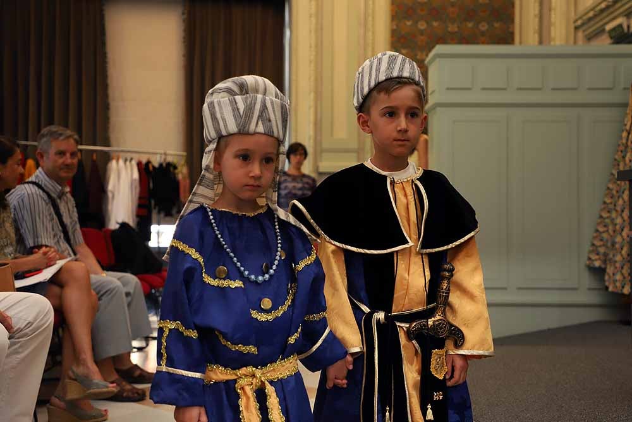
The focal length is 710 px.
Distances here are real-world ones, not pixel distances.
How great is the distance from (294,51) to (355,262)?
6.09 metres

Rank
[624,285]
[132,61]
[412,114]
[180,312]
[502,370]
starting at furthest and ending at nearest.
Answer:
[132,61] > [624,285] > [502,370] > [412,114] > [180,312]

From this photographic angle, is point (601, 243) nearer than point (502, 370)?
No

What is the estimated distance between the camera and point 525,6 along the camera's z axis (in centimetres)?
753

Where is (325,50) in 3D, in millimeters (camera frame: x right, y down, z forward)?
(103, -1688, 7492)

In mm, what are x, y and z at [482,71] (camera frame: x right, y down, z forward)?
(1098, -917, 4699)

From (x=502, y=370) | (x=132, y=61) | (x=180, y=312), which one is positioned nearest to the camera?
(x=180, y=312)

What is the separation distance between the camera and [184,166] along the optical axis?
777cm

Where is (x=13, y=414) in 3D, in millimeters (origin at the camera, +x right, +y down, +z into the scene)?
(-1077, 723, 2539)

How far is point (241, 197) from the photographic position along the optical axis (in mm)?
1441

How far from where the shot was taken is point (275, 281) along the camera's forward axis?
146cm

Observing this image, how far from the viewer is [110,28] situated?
8.30 metres

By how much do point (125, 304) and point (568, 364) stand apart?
2.31 m

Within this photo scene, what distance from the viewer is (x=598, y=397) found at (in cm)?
305

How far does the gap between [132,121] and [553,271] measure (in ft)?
17.8

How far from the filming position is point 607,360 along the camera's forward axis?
12.2 ft

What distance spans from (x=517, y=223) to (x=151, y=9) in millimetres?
5461

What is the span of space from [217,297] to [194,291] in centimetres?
5

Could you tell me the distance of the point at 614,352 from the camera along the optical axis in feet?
12.6

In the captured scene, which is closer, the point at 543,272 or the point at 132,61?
the point at 543,272

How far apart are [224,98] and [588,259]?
3844mm

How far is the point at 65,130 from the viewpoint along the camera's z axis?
148 inches

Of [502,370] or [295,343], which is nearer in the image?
[295,343]
